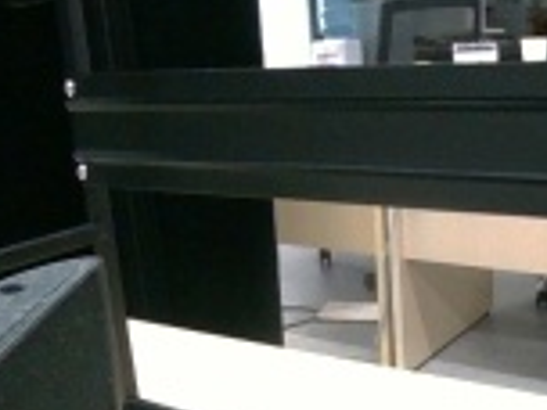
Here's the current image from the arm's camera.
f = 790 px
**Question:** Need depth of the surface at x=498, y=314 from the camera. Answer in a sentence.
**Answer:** The depth is 2.44 m.

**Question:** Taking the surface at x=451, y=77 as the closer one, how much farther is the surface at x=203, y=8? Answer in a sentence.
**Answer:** The gap is 1.38 m.

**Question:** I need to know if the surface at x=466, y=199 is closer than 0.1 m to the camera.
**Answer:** Nope

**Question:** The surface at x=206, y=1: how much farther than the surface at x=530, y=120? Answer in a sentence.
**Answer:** My estimate is 1.38 m.

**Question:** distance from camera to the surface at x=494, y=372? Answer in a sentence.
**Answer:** The depth is 2.05 m.

